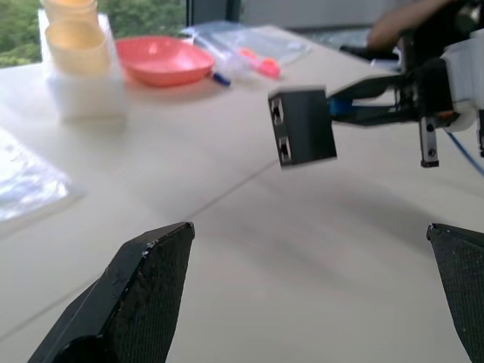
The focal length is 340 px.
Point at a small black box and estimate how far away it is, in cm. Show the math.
Position in the image: (300, 117)
Opposite edges: (296, 90), (309, 162)
Apparent span = sqrt((309 - 296)^2 + (162 - 90)^2) = 73 px
Physical span: about 5.4 cm
Distance = focal length * physical span / apparent span = 340 * 5.4 / 73 = 25.2 cm
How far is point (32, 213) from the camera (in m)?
0.28
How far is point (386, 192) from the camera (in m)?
0.38
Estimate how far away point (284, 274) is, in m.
0.28
